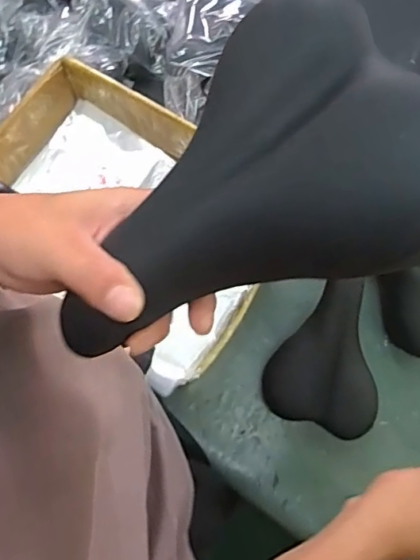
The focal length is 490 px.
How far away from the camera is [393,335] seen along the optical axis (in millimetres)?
845

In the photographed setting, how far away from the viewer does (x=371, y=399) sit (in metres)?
0.748

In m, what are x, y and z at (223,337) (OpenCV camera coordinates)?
(0.018, 0.069, 0.761)

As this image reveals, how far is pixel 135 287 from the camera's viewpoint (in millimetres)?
270

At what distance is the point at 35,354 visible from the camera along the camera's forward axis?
13.94 inches

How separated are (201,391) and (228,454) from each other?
92 mm

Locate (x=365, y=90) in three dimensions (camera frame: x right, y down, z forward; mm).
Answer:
(71, -87, 211)

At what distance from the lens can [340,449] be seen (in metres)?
0.824

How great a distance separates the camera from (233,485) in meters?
0.814

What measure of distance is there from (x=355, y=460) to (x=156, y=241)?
658 mm

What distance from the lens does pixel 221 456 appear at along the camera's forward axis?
0.811 m

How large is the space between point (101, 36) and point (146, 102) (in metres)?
0.225

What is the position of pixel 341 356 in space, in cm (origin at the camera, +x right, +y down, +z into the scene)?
(18.8, 9.5, 77.2)

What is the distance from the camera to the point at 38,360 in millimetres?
354

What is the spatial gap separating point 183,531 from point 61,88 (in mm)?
606

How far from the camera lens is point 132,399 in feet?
1.450

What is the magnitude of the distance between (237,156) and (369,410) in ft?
1.930
